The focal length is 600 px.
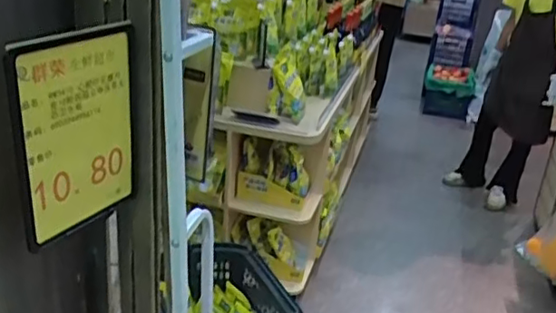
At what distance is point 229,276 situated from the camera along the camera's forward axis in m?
1.864

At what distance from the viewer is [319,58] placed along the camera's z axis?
2.103 metres

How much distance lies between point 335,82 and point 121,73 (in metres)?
1.512

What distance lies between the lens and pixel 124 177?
0.961 meters

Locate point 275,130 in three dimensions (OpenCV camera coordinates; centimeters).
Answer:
(-0.8, -8.1, 185.1)

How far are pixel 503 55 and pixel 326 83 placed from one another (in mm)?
1003

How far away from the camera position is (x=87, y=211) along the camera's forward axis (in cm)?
91.1

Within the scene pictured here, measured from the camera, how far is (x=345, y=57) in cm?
225.2

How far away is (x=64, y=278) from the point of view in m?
1.016

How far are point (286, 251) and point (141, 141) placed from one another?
127.5cm

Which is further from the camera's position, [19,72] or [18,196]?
[18,196]

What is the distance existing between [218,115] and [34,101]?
1.178 meters

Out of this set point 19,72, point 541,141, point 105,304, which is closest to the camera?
point 19,72

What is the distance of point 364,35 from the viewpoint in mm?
2573

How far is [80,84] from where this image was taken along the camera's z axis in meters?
0.829

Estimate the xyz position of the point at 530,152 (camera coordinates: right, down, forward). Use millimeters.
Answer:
(1130, -16, 2643)

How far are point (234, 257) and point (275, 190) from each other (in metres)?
0.310

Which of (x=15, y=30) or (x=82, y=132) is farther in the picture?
(x=82, y=132)

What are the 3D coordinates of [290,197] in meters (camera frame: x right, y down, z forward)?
(0.044, 0.139, 2.037)

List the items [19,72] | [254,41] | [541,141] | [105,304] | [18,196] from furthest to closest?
[541,141] > [254,41] > [105,304] > [18,196] > [19,72]

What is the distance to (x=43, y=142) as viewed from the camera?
0.809 metres

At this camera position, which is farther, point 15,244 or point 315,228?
point 315,228

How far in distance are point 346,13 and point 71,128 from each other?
6.155ft
